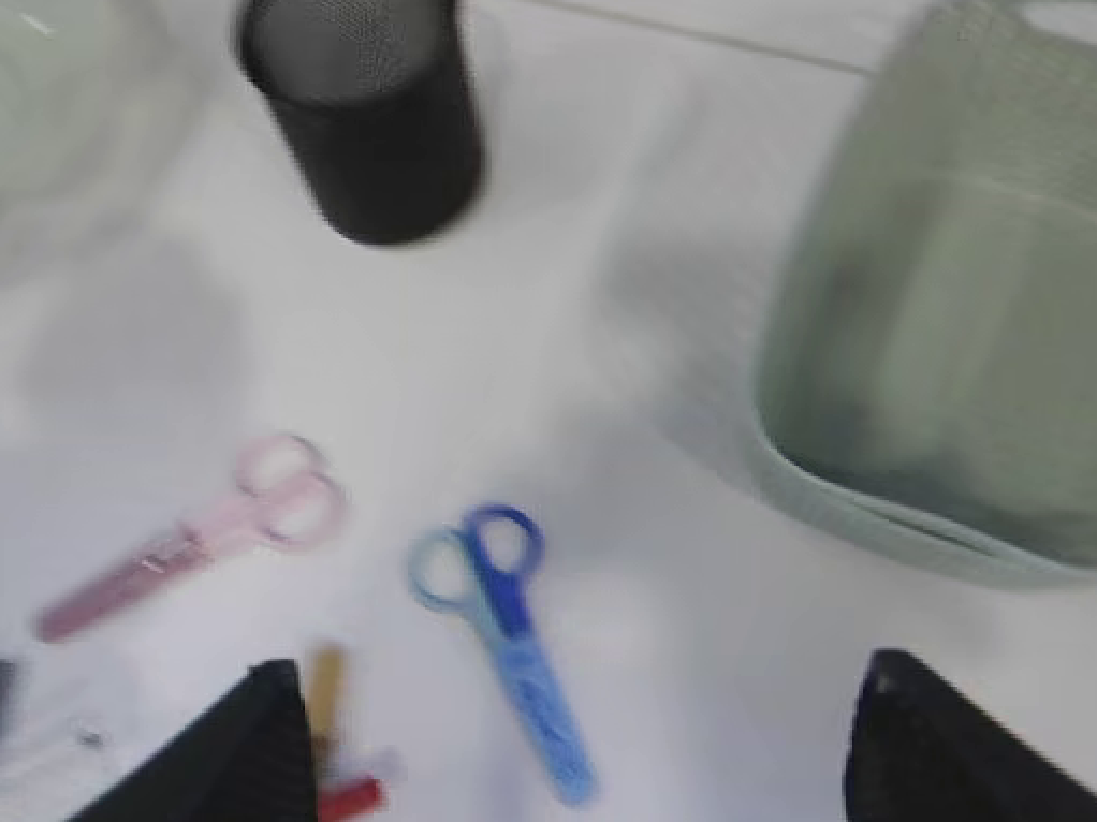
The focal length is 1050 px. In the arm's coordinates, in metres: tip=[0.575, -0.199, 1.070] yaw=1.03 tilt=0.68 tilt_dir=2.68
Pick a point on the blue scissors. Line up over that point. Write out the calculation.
Blue scissors: pixel (490, 602)
Spot straight below the gripper: (606, 719)
Gap right in the picture ≈ -0.044 m
Gap up in the picture ≈ 0.045 m
Picture right, in the arm's axes = (cos(yaw), sin(yaw)) = (cos(1.03), sin(1.03)) = (0.515, 0.857)
Picture up, in the arm's axes = (-sin(yaw), cos(yaw)) = (-0.857, 0.515)
Move = gap right · picture right + gap up · picture up = -0.044 · (0.515, 0.857) + 0.045 · (-0.857, 0.515) = (-0.061, -0.015) m
New position = tip + move = (0.575, -0.199) + (-0.061, -0.015) = (0.514, -0.214) m
Length of the move = √((-0.061)² + (-0.015)²) = 0.063 m
Lined up already (within 0.02 m)? 0.063 ≥ 0.02, so no
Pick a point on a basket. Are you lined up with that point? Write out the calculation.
Basket: pixel (1012, 370)
Spot straight below the gripper: (606, 719)
Gap right in the picture ≈ 0.166 m
Gap up in the picture ≈ 0.137 m
Picture right, in the arm's axes = (cos(yaw), sin(yaw)) = (cos(1.03), sin(1.03)) = (0.515, 0.857)
Picture up, in the arm's axes = (-sin(yaw), cos(yaw)) = (-0.857, 0.515)
Move = gap right · picture right + gap up · picture up = 0.166 · (0.515, 0.857) + 0.137 · (-0.857, 0.515) = (-0.032, 0.213) m
New position = tip + move = (0.575, -0.199) + (-0.032, 0.213) = (0.543, 0.014) m
Length of the move = √((-0.032)² + 0.213²) = 0.215 m
Lined up (within 0.02 m)? 0.215 ≥ 0.02, so no
